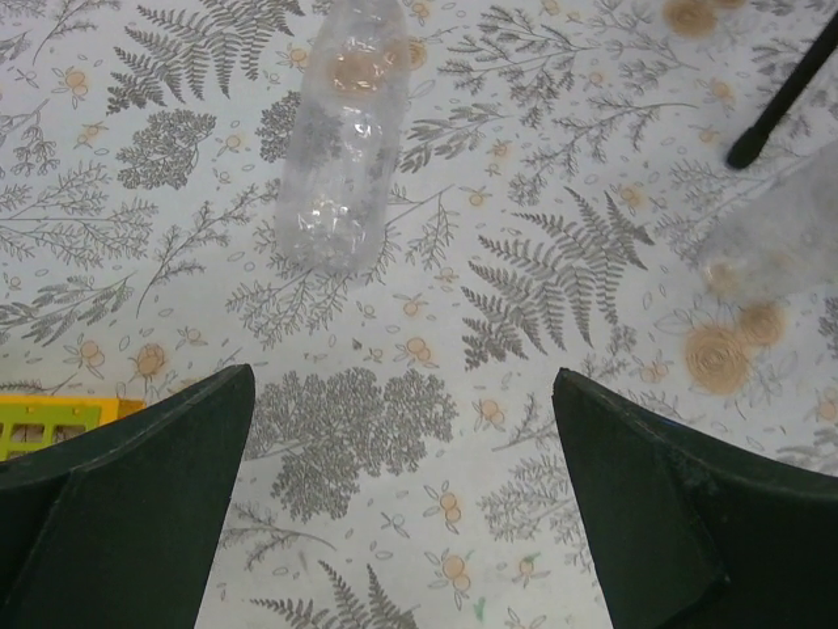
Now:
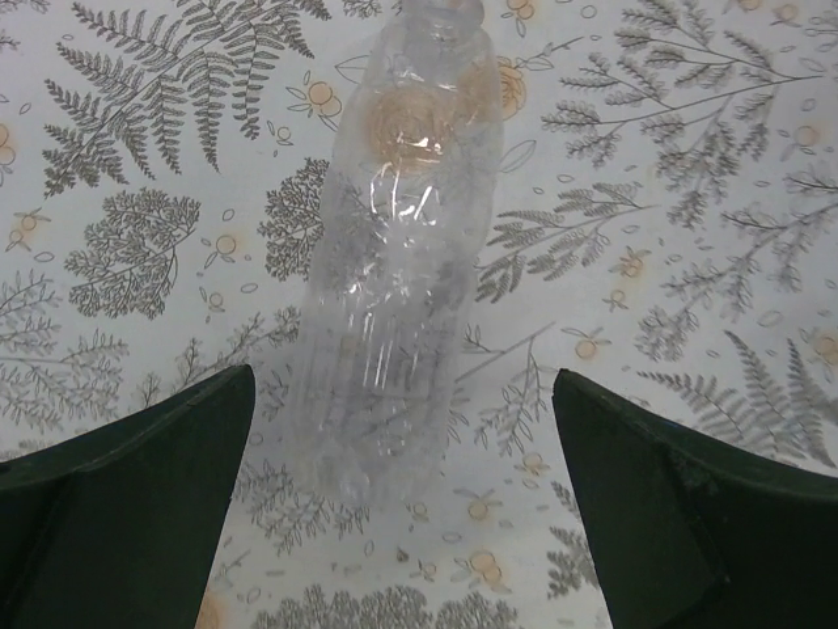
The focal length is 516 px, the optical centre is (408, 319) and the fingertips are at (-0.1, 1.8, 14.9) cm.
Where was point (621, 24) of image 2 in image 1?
[480, 20]
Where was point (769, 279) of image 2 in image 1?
[586, 156]
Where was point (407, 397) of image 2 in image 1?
[357, 233]
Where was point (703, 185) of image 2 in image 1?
[539, 104]
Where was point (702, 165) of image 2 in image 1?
[537, 93]
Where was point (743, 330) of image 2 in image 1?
[575, 186]
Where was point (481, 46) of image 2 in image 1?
[397, 29]
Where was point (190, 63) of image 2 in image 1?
[213, 38]
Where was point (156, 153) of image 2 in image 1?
[187, 88]
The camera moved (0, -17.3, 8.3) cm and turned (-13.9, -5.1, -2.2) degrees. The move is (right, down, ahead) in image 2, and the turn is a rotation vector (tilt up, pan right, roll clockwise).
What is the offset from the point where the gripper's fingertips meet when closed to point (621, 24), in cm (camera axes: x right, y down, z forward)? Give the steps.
Match in image 1: (480, 20)
Lens distortion: small
Corrected for the turn = (480, 20) rotated by (13.9, 5.1, 2.2) degrees = (565, -183)
Parallax in y = -183 - 24 = -207 px
Pixels from centre = -183 - 319 = -502 px
Depth = (focal length * move down - pixels from centre * move ahead) / parallax = (516 * (-17.3) - (-502) * 8.3) / (-207) = (-8926.8 - (-4166.6)) / (-207) = -4760.2 / (-207) = 23.0 cm
Right of the camera ~ 9.6 cm
Down from the camera ~ -13.4 cm
From the fingertips = (right, down, depth) - fingertips = (9.6, -13.4, 23.0) - (-0.1, 1.8, 14.9) = (9.7, -15.2, 8.1) cm
Between the fingers? no
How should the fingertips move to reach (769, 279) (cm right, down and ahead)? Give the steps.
Match in image 1: (586, 156)
Lens distortion: small
Corrected for the turn = (586, 156) rotated by (13.9, 5.1, 2.2) degrees = (674, 3)
Parallax in y = 3 - 279 = -276 px
Pixels from centre = 3 - 319 = -316 px
Depth = (focal length * move down - pixels from centre * move ahead) / parallax = (516 * (-17.3) - (-316) * 8.3) / (-276) = (-8926.8 - (-2622.8)) / (-276) = -6304 / (-276) = 22.8 cm
Right of the camera ~ 16.2 cm
Down from the camera ~ -1.8 cm
From the fingertips = (right, down, depth) - fingertips = (16.2, -1.8, 22.8) - (-0.1, 1.8, 14.9) = (16.3, -3.6, 7.9) cm
Between the fingers? no
